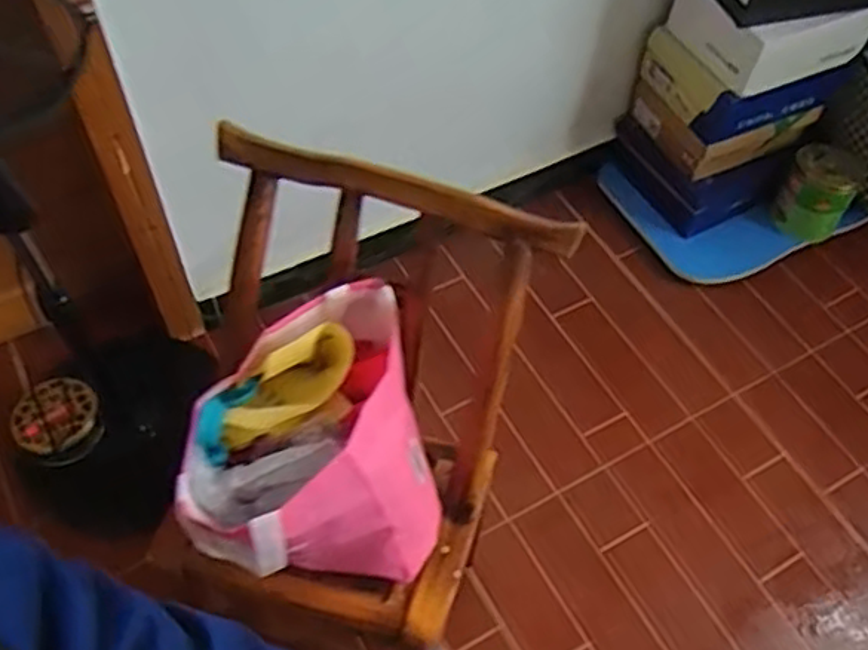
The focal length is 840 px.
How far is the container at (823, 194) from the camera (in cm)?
171.5
